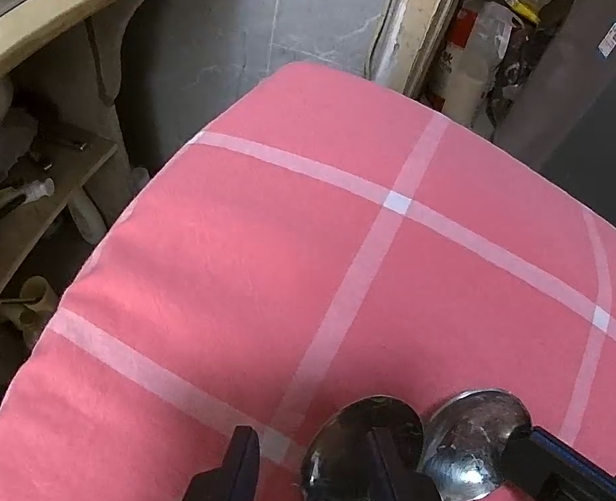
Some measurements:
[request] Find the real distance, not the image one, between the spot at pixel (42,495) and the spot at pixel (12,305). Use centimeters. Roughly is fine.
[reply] 83 centimeters
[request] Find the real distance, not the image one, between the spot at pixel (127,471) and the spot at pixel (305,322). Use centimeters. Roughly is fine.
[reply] 8 centimeters
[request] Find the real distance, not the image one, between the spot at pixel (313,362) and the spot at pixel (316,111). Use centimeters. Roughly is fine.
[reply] 13 centimeters
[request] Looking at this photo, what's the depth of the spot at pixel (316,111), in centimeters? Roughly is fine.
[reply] 20 centimeters
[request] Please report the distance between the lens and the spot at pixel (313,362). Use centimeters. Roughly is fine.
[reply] 13 centimeters
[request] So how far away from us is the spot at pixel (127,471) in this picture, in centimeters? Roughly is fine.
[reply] 11 centimeters
